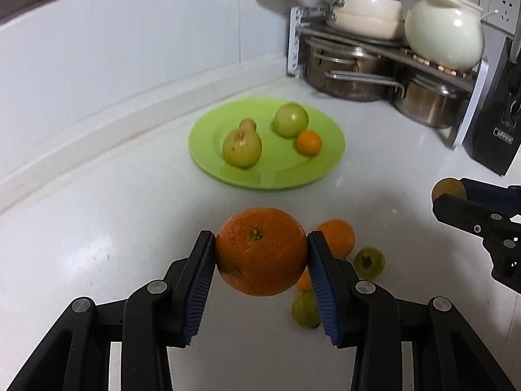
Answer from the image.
Prompt: Of the small orange fruit near (307,142) and the big orange near (262,243), which one is farther from the camera? Answer in JSON.
Response: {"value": "small orange fruit"}

Prompt: Can you tell me whether the green plate near (281,167) or the green fruit near (305,310) is closer to the camera? Answer in JSON.
Response: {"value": "green fruit"}

Prompt: Planning a pinch grasp on the big orange near (262,243): how wide is it? Use meters. Answer in JSON.
Response: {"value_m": 0.037}

